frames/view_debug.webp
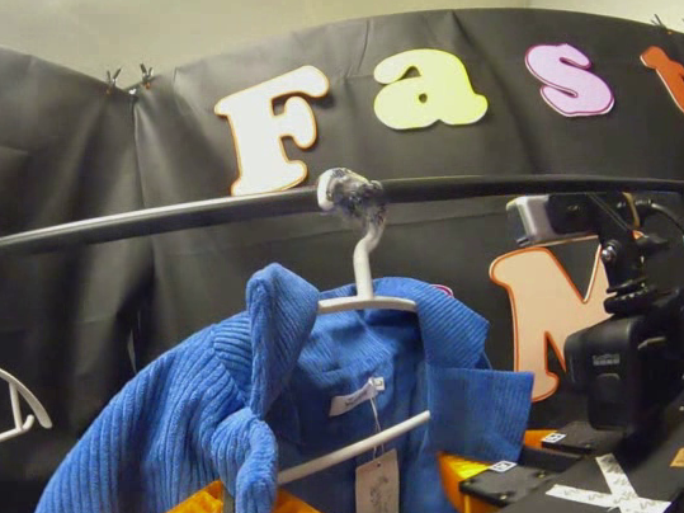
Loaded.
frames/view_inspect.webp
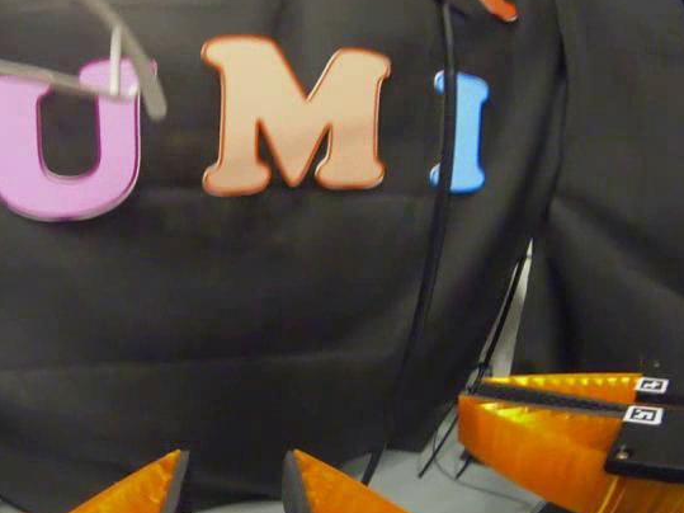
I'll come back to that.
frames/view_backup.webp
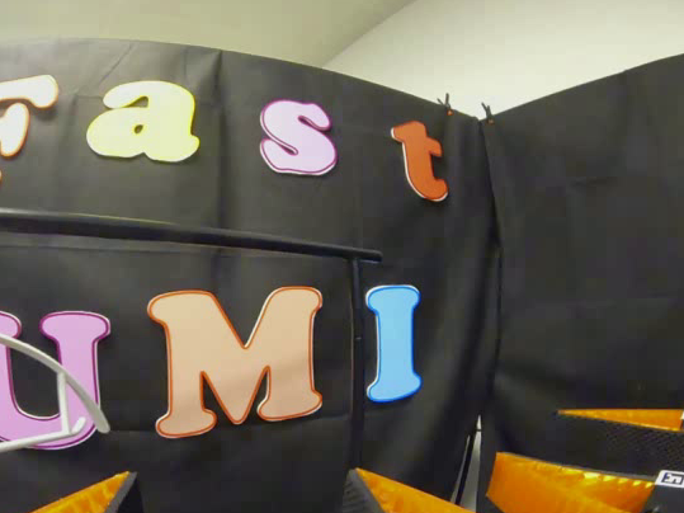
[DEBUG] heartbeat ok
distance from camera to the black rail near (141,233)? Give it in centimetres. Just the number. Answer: 26.2
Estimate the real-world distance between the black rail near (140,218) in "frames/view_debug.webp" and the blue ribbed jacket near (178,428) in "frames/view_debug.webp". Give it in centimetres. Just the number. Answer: 14.1
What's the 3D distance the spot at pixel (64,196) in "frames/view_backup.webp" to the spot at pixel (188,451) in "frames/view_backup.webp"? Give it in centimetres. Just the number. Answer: 57.4
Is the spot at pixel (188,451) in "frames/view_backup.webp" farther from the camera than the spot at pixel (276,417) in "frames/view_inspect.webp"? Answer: No.
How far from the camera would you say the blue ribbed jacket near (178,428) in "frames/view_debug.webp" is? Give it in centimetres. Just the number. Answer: 12.1
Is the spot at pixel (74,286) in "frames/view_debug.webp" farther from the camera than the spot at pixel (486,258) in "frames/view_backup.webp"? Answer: No.
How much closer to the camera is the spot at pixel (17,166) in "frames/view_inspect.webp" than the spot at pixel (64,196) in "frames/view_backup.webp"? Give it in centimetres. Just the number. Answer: 14.6
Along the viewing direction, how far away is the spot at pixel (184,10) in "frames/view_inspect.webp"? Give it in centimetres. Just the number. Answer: 47.7
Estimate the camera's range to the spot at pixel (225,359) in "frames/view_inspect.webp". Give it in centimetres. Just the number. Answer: 72.2
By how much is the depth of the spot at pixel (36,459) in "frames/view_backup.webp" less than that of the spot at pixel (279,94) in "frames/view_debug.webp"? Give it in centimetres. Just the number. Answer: 39.7
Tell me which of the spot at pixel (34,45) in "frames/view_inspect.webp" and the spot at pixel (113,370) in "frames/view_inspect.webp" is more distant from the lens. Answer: spot at pixel (113,370) in "frames/view_inspect.webp"
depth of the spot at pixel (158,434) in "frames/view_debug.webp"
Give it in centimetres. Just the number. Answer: 11.9
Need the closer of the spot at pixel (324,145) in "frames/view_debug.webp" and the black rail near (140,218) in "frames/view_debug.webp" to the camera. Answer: black rail near (140,218) in "frames/view_debug.webp"
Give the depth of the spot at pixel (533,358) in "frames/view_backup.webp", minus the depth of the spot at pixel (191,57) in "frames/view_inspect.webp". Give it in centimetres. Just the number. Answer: 38.9
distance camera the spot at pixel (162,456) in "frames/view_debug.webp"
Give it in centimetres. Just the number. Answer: 11.5
